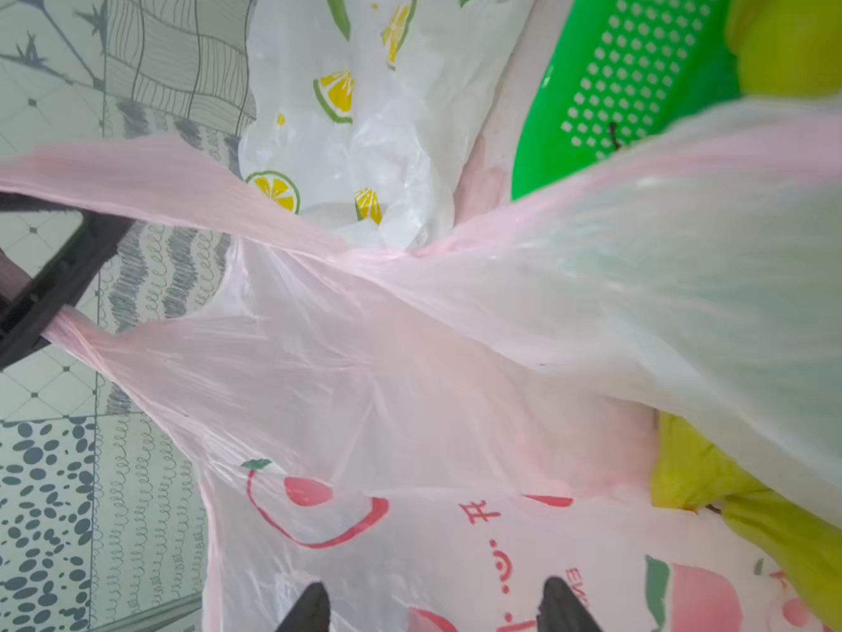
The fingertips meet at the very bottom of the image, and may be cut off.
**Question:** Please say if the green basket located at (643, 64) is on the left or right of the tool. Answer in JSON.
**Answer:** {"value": "right"}

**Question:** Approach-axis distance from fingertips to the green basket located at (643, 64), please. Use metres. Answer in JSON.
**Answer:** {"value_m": 0.23}

